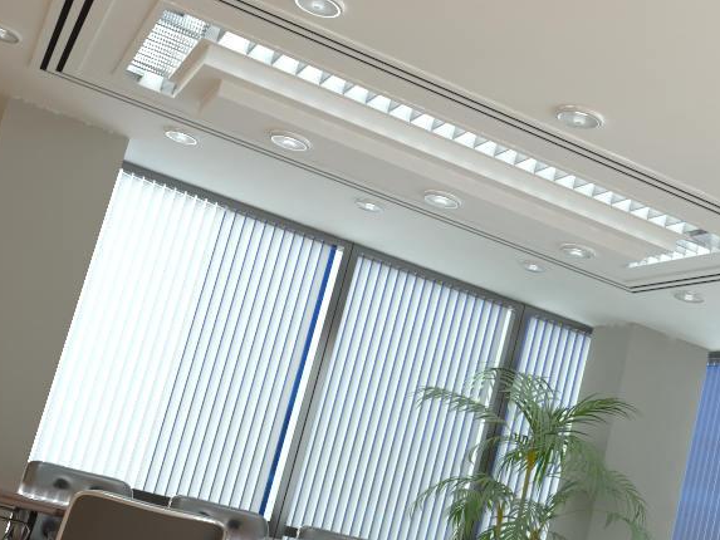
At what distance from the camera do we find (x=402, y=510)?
8869 mm

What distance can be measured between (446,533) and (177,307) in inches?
113

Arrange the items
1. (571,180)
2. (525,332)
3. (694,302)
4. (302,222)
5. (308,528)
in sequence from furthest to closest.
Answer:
(525,332)
(302,222)
(694,302)
(308,528)
(571,180)

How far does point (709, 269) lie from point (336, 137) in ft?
8.70

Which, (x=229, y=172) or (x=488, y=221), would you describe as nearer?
(x=488, y=221)

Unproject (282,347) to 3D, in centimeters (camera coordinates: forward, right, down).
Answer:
(865, -60, 60)

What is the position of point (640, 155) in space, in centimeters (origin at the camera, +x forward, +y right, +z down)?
(542, 138, -57)

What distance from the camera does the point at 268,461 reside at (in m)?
8.50

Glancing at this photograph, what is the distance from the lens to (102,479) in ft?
21.7

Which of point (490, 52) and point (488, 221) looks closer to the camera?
point (490, 52)

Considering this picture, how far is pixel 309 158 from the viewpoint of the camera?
6.32 meters

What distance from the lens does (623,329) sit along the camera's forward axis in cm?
905

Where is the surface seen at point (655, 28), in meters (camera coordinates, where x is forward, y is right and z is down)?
(4.16, 1.11, -0.91)

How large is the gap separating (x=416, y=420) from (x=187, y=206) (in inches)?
98.4

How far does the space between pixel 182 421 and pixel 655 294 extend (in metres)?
3.60

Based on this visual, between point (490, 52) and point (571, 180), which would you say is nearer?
point (490, 52)

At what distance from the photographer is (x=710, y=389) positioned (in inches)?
368

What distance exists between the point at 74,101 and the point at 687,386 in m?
5.33

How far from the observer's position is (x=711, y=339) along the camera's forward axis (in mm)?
8822

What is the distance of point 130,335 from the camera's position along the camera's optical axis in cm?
827

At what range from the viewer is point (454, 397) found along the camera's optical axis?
9.12 metres

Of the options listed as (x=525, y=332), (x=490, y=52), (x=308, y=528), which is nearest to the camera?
(x=490, y=52)

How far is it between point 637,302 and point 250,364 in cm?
298
